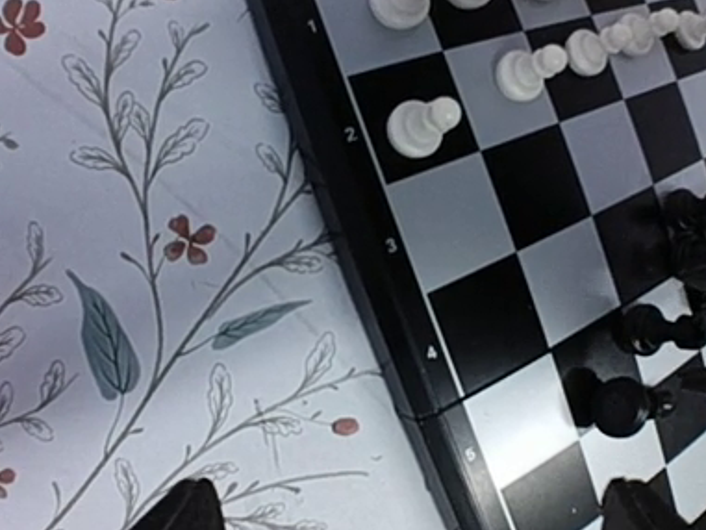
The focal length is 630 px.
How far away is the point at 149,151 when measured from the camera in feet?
0.540

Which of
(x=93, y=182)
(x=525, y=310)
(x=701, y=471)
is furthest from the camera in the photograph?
(x=701, y=471)

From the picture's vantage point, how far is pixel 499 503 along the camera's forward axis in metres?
0.178

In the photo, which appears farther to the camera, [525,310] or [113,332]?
[525,310]

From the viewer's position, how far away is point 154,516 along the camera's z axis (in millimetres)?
86

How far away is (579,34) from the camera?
0.185 metres

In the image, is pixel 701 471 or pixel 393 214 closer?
pixel 393 214

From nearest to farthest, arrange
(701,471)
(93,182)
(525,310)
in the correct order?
(93,182)
(525,310)
(701,471)

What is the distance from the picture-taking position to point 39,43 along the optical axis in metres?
0.154

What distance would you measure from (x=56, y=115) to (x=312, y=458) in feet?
0.390

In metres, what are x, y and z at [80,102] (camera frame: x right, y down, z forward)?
(-0.075, -0.042, 0.158)

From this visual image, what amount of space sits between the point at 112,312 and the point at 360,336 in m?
0.070

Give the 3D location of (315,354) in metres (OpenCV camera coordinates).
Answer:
(-0.011, 0.025, 0.178)

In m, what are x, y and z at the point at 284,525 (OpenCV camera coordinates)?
(-0.021, 0.076, 0.174)

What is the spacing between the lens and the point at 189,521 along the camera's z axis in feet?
0.295

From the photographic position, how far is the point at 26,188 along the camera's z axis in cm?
15.4

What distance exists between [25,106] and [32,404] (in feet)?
0.261

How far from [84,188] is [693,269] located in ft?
0.627

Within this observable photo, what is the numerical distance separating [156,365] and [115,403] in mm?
15

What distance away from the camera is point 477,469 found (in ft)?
0.576

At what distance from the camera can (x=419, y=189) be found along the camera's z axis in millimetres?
172
